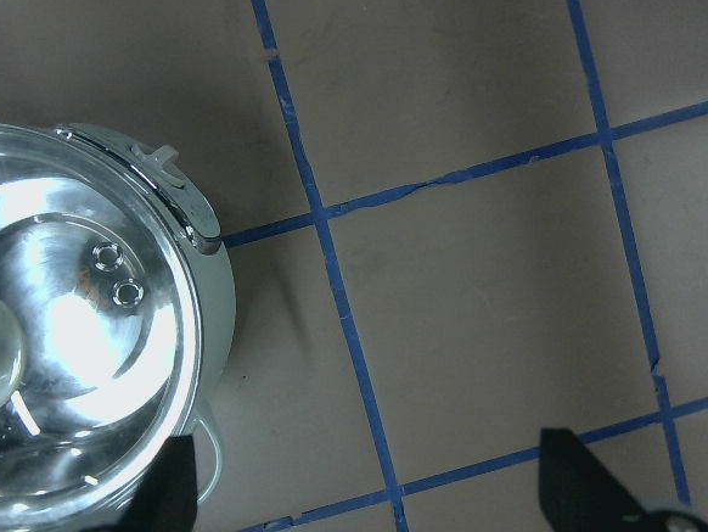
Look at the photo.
Q1. In image terms, is the lid at (66, 319) left of the end effector? True or false?
A1. true

Q2. What distance along the pointing axis separates the jaws from the lid at (66, 319)?
A2. approximately 0.243 metres

